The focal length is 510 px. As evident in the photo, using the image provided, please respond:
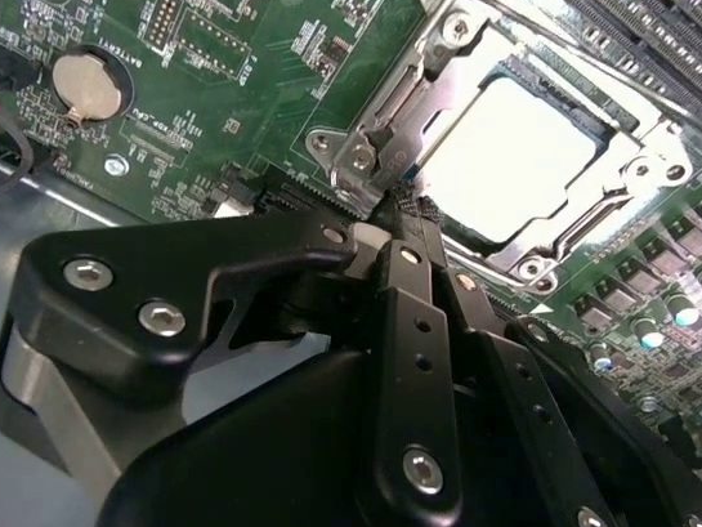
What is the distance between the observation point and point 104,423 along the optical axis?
0.220 ft

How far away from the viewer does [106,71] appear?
5.75 inches

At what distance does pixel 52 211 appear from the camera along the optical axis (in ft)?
0.556

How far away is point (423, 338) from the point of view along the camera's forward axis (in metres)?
0.089

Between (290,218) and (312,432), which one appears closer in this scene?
(312,432)

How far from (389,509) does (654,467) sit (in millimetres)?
55

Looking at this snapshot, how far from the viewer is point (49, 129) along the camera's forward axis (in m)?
0.166

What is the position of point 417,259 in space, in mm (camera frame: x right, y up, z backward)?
(16, 1, -121)

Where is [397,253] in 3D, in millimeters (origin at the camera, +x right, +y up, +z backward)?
(11, 2, -117)

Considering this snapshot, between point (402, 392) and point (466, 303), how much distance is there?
45 millimetres

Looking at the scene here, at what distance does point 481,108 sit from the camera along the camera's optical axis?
0.455 ft

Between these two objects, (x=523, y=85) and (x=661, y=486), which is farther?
(x=523, y=85)

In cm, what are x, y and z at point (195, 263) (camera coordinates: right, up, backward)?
(-2.5, 0.0, -8.4)

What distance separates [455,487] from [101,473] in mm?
44

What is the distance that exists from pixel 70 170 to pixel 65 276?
12.4cm

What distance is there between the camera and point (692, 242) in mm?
158

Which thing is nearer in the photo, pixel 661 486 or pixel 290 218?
pixel 661 486

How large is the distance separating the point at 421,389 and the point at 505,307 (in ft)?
0.399

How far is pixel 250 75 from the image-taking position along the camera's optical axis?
148 millimetres

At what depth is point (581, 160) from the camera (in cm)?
14.5

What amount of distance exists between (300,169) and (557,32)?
8.4 centimetres

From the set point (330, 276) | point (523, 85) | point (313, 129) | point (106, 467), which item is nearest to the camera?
point (106, 467)

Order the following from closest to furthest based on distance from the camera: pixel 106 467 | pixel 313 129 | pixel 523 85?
pixel 106 467, pixel 523 85, pixel 313 129
